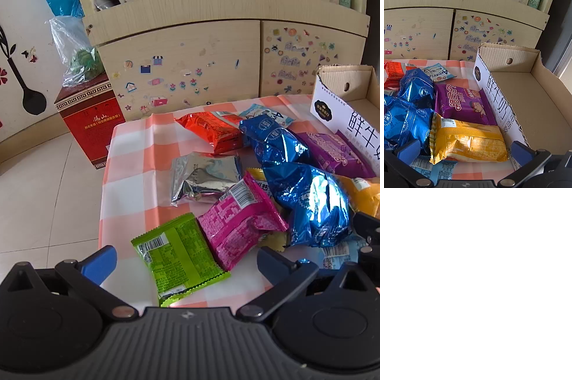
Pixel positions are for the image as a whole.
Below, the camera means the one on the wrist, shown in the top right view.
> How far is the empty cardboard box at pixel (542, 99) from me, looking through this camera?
That's 34.2 centimeters.
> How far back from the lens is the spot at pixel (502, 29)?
The depth is 37.3 centimeters.
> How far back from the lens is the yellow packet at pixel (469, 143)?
Roughly 17.0 centimeters.
